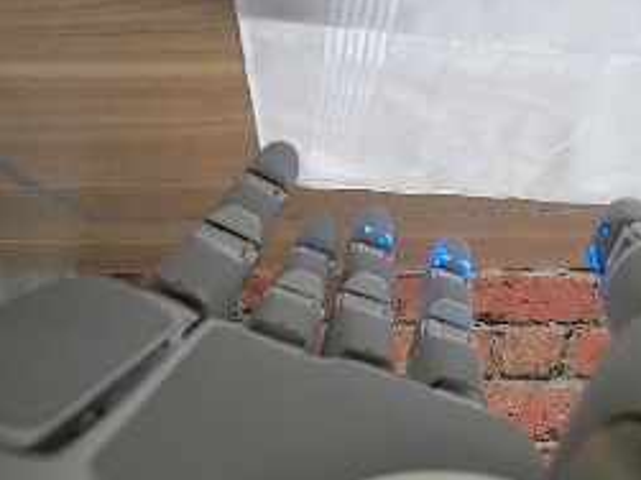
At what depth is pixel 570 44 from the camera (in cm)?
25.5

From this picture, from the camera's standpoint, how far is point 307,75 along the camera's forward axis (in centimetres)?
30.0

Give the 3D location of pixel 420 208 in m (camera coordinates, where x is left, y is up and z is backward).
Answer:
(-0.094, 0.027, -0.509)

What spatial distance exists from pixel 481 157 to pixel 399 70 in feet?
0.412

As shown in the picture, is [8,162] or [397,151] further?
[8,162]

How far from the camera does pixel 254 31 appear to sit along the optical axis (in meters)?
0.267

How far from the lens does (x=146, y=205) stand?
53.1 cm

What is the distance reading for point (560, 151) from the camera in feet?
1.214

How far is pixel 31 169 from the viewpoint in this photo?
18.19 inches

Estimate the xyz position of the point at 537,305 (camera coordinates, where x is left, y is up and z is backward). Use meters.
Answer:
(-0.299, -0.082, -0.738)

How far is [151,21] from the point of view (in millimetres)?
269

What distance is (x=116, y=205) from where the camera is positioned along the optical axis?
53.4 centimetres

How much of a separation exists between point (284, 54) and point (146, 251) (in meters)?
0.467

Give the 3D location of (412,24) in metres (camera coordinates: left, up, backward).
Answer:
(-0.043, 0.090, -0.251)

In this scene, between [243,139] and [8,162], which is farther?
[8,162]

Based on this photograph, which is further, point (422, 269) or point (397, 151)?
point (422, 269)

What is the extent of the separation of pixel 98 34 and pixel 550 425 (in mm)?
660

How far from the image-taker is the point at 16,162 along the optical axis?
1.469ft

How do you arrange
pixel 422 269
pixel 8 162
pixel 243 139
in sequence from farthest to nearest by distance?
pixel 422 269 > pixel 8 162 > pixel 243 139

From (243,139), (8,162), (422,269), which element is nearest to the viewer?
(243,139)

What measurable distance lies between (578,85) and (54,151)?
347 mm

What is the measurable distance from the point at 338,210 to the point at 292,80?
0.769ft

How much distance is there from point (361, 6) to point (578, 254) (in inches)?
20.67
